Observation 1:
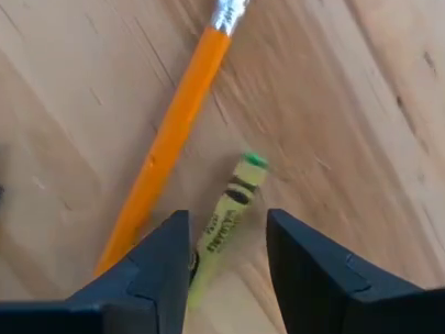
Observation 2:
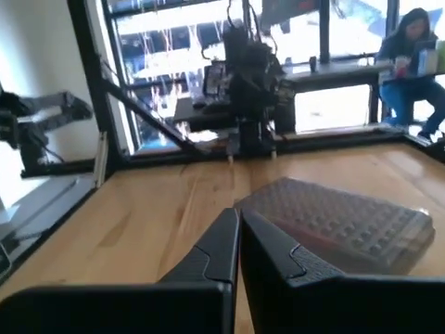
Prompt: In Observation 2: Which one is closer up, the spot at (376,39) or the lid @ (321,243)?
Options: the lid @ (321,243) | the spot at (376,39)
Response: the lid @ (321,243)

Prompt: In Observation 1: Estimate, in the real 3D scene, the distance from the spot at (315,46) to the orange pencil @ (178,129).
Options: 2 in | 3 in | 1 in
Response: 2 in

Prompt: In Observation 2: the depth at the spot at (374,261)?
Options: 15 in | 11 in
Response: 11 in

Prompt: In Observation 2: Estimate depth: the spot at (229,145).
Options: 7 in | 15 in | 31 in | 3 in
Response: 31 in

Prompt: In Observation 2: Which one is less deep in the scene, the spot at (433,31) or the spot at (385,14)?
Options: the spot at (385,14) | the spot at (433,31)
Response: the spot at (433,31)

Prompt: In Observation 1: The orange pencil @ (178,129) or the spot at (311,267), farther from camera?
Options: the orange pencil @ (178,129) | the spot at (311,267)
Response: the orange pencil @ (178,129)

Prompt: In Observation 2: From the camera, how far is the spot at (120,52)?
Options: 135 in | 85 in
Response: 135 in

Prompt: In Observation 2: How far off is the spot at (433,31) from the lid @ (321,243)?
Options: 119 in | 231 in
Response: 119 in

